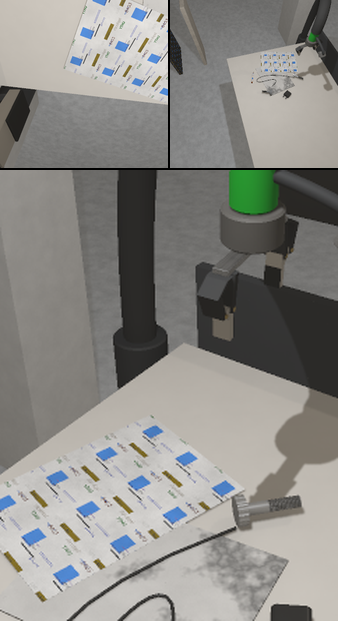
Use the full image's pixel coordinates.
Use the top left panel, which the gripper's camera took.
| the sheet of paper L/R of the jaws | Right. |
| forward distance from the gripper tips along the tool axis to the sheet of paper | 294 mm. |
